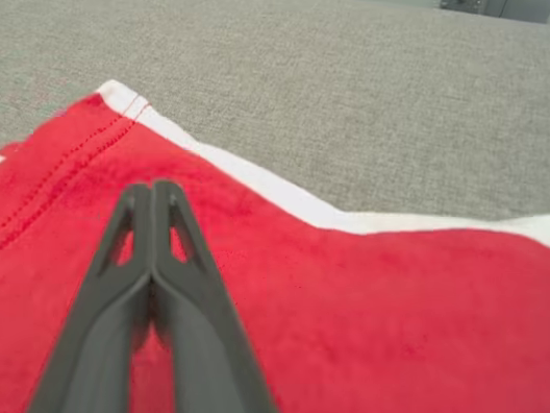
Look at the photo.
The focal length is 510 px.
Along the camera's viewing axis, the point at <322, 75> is 25.0 centimeters out.
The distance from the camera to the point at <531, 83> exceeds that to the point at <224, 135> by 3.7 centimeters.
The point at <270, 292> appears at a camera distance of 15.8 centimeters.
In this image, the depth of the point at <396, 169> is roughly 20.8 centimeters.
